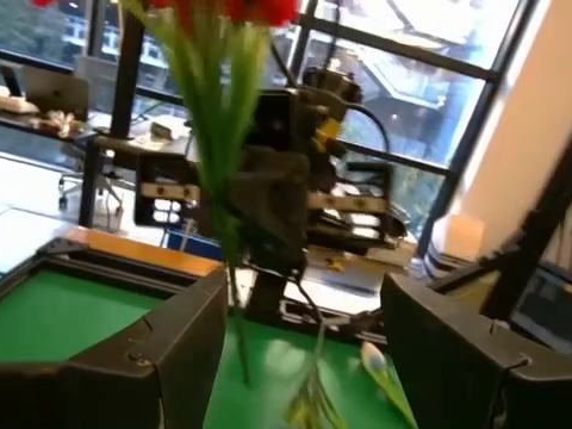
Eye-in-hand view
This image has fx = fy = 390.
1. does the surface at (448, 57) sit further than 8 metres away from the lens
A: Yes
B: No
B
2. Estimate the camera's range to the surface at (559, 268).
A: 1.61 metres
B: 2.62 metres
B
3. In this image, which is closer: the surface at (68, 88) or the surface at (534, 123)?
A: the surface at (534, 123)
B: the surface at (68, 88)
B
